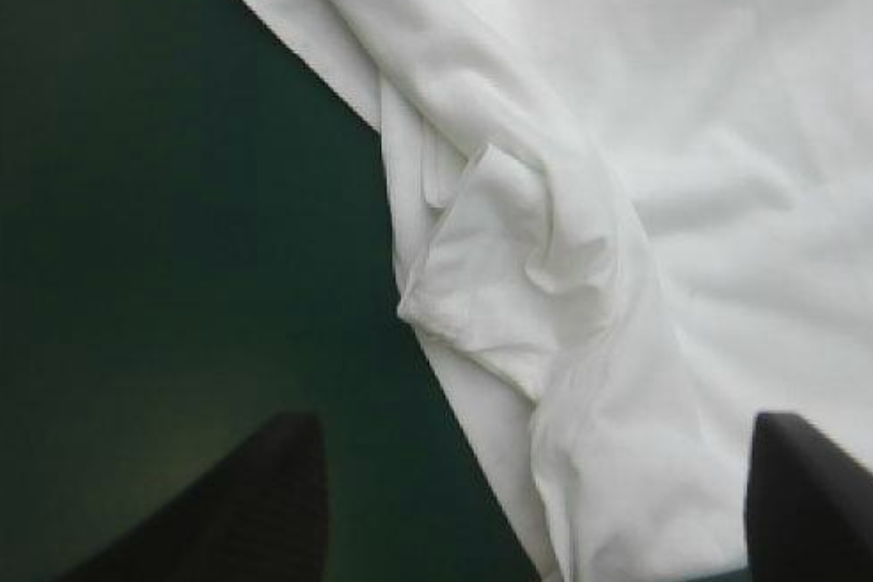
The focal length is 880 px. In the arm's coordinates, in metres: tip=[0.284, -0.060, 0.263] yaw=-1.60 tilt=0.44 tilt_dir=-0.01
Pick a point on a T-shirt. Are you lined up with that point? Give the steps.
T-shirt: at (744, 135)
Going straight down, the gripper lands at: (545, 376)
Error right in the image ≈ 0.072 m
Error up in the image ≈ 0.080 m
Image right, in the arm's axes = (cos(yaw), sin(yaw)) = (cos(-1.60), sin(-1.60)) = (-0.029, -1.000)
Image up, in the arm's axes = (-sin(yaw), cos(yaw)) = (1.000, -0.029)
Move = error right × image right + error up × image up = 0.072 × (-0.029, -1.000) + 0.080 × (1.000, -0.029) = (0.078, -0.074) m
Target = tip + move = (0.284, -0.060) + (0.078, -0.074) = (0.362, -0.134) m
Length of the move = √(0.078² + (-0.074)²) = 0.108 m
Lined up (within 0.02 m)? 0.108 ≥ 0.02, so no
